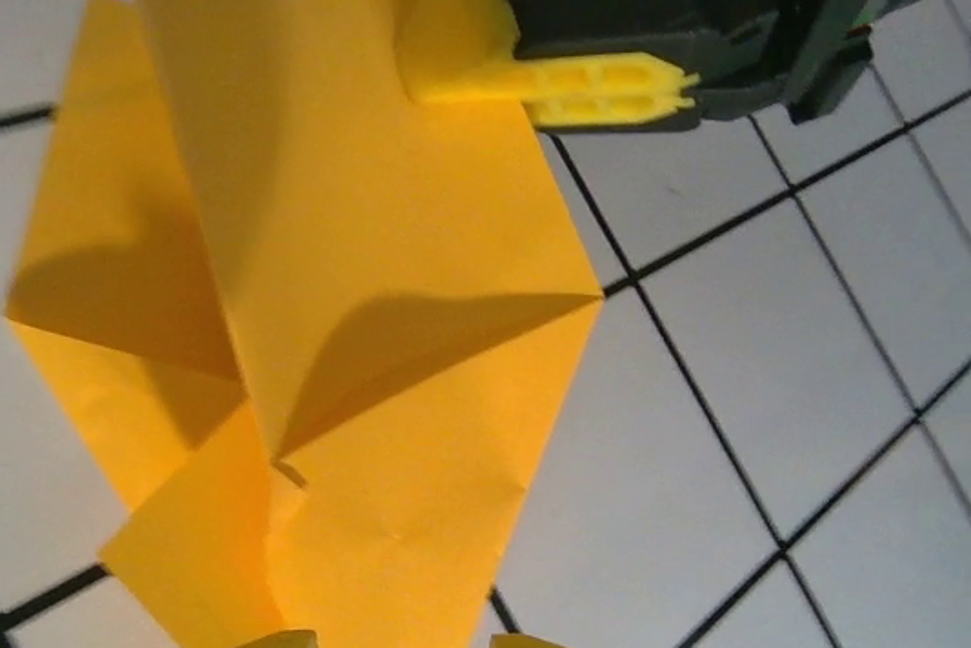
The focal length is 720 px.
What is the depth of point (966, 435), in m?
0.287
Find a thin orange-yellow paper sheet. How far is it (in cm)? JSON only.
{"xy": [304, 303], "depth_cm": 14.7}
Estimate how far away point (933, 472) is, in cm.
27.2
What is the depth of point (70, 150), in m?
0.167
